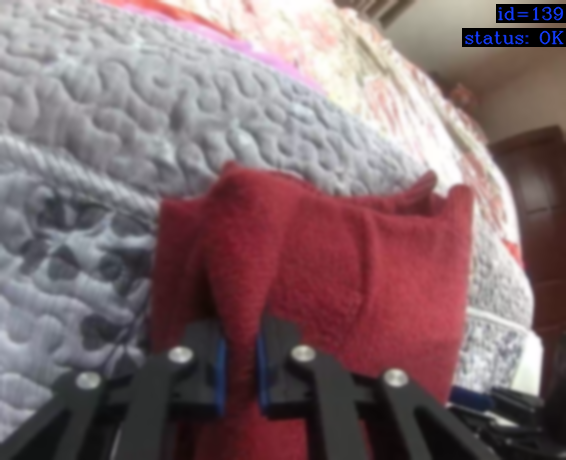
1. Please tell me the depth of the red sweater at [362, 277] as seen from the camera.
around 14.6 cm
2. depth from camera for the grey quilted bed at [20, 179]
around 10.7 cm
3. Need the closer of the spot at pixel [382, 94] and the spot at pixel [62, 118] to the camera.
the spot at pixel [62, 118]
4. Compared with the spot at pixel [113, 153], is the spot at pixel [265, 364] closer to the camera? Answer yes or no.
yes
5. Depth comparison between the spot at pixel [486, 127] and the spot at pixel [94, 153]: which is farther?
the spot at pixel [486, 127]
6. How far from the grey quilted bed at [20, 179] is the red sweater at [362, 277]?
around 18.4 cm
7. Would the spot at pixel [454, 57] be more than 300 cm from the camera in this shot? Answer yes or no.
no
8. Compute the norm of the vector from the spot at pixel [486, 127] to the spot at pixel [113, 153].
around 198.1 cm
